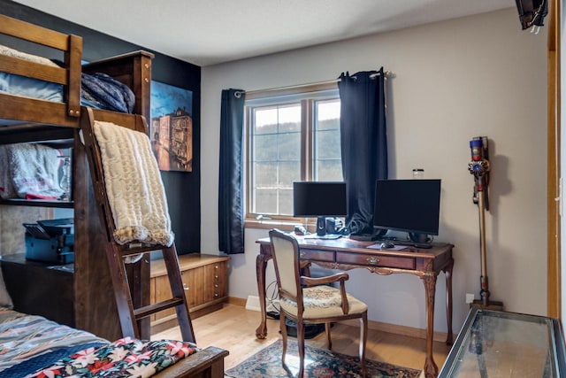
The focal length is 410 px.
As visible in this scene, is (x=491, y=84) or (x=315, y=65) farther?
(x=315, y=65)

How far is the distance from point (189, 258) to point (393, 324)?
6.67ft

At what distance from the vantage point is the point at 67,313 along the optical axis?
208cm

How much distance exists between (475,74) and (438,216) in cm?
114

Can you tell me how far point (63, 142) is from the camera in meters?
2.49

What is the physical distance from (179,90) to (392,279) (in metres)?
2.74

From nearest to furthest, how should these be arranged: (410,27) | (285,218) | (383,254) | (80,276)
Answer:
(80,276), (383,254), (410,27), (285,218)

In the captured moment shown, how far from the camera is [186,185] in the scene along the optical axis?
14.2 ft

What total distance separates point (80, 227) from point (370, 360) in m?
2.10

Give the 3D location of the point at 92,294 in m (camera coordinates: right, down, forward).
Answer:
(-0.95, 0.53, 2.06)

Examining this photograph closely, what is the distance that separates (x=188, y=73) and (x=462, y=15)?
2.66 metres

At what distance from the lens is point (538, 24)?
173 centimetres

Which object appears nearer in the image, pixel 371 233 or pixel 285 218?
pixel 371 233

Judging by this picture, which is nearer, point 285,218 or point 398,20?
point 398,20

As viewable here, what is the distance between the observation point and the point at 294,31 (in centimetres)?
341

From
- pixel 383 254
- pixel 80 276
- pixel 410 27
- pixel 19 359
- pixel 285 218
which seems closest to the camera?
pixel 19 359

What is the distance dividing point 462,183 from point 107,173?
8.26 feet

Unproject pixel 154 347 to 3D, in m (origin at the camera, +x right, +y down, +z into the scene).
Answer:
(-0.43, 0.52, 1.36)

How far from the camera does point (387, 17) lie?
10.3 feet

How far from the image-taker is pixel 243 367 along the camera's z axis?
277cm

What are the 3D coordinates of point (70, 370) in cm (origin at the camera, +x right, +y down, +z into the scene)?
(-62, 53, 120)

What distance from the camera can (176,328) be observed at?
3.59 meters

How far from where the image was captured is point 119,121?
7.00ft
